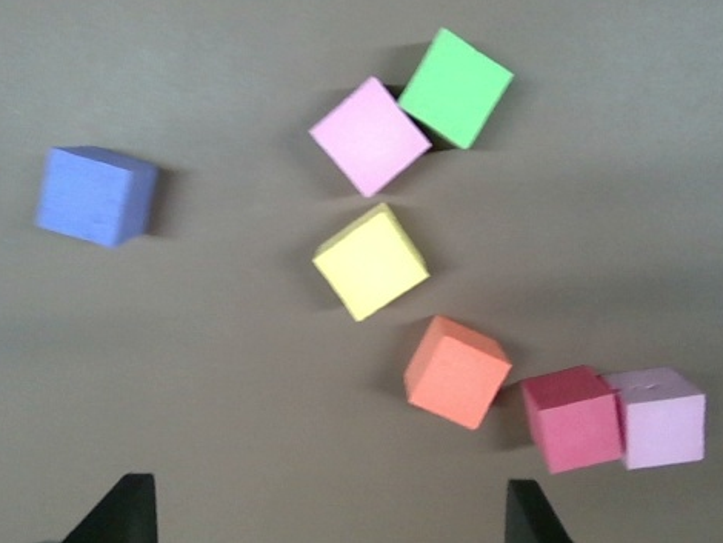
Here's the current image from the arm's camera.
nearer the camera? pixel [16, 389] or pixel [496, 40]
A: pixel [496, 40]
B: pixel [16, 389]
A: pixel [496, 40]
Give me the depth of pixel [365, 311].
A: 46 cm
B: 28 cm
A: 46 cm
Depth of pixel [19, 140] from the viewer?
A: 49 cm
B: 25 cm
A: 49 cm
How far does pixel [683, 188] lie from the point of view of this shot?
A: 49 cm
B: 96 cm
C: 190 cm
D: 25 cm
A: 49 cm
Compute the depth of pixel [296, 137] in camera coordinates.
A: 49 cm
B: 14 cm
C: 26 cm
A: 49 cm
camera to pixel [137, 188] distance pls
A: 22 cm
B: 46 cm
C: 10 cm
B: 46 cm
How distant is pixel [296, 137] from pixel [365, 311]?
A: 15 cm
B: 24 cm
A: 15 cm
